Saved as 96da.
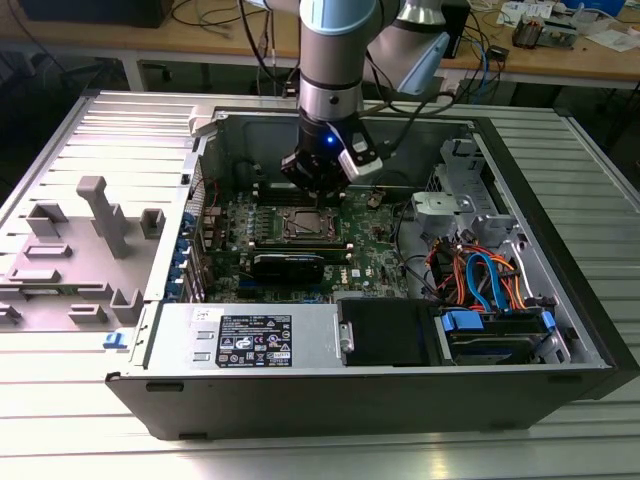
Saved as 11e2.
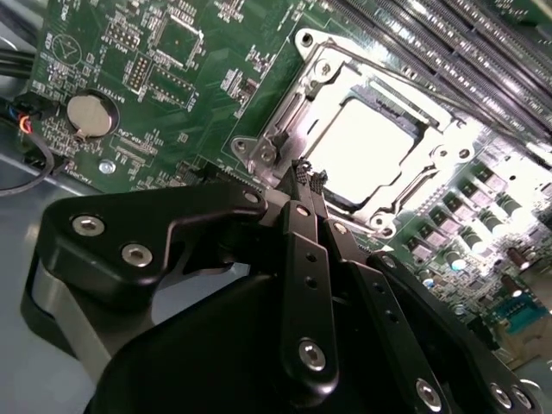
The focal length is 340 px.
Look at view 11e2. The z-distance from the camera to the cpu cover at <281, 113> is 15 cm.
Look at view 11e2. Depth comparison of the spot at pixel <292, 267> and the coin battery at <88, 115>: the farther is the coin battery at <88, 115>.
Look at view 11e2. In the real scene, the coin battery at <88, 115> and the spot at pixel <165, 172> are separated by 4 cm, point to point.
